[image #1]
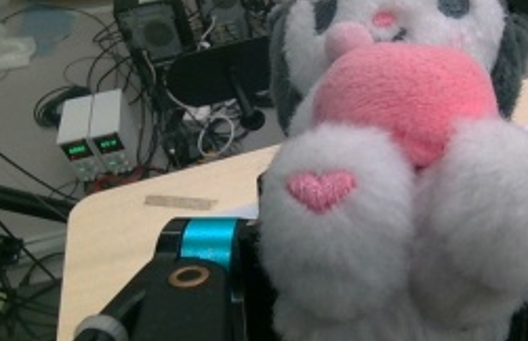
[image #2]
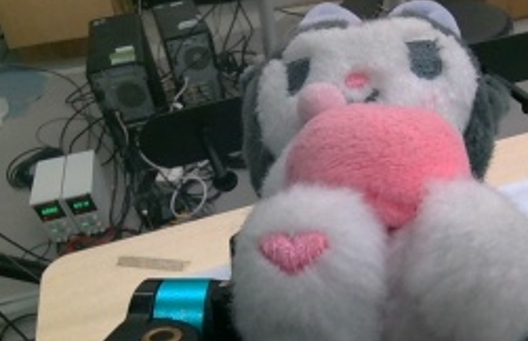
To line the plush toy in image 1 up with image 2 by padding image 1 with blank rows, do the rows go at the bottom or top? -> Top
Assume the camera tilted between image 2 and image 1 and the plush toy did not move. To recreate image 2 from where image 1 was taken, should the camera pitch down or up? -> Up
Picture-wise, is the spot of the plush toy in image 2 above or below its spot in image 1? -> Below
